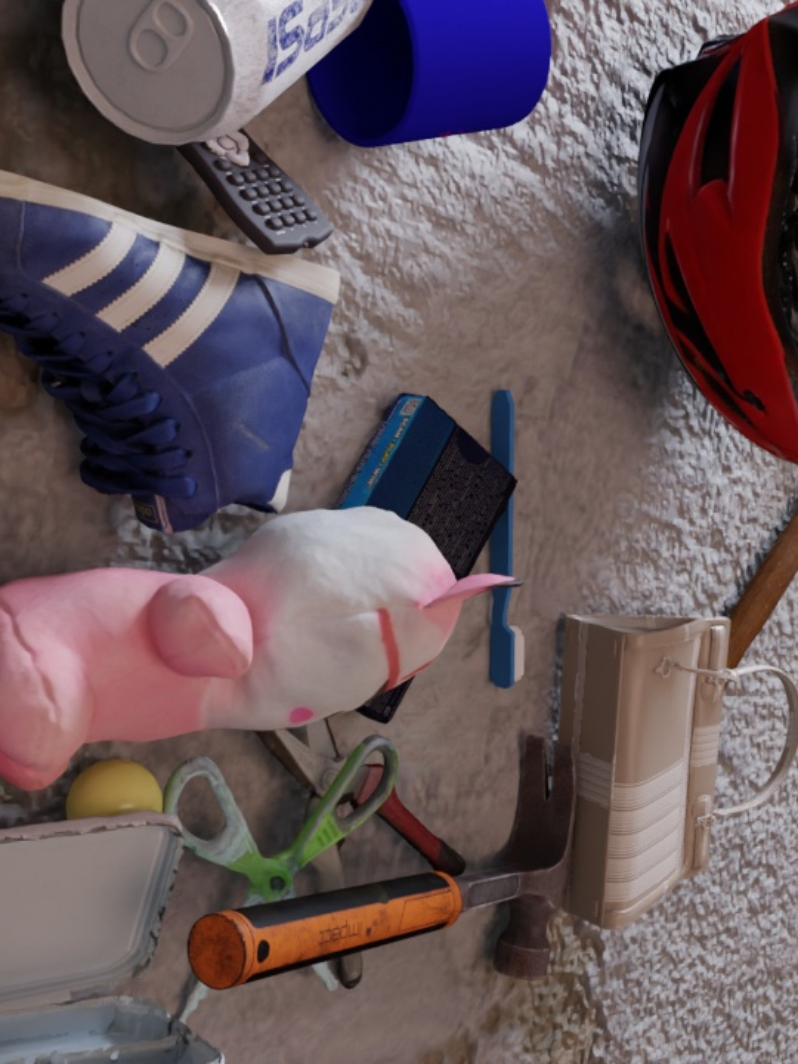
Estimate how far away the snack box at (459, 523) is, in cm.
68.4
